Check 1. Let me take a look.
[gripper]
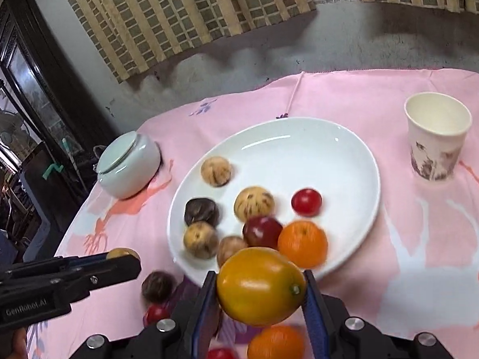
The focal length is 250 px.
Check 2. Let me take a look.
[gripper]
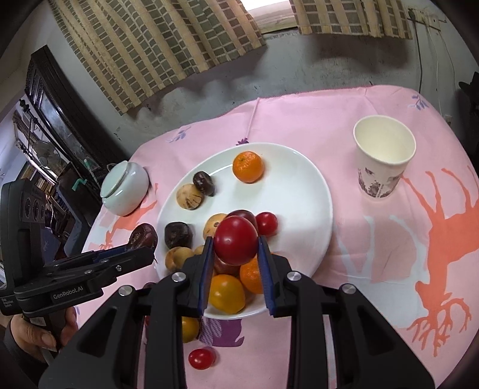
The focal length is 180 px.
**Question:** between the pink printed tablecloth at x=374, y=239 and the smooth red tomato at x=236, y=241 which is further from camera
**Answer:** The pink printed tablecloth.

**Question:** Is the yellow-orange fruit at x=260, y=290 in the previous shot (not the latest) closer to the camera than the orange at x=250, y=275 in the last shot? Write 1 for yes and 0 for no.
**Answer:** 1

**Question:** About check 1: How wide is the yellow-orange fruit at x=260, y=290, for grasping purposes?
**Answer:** About 3.7 cm.

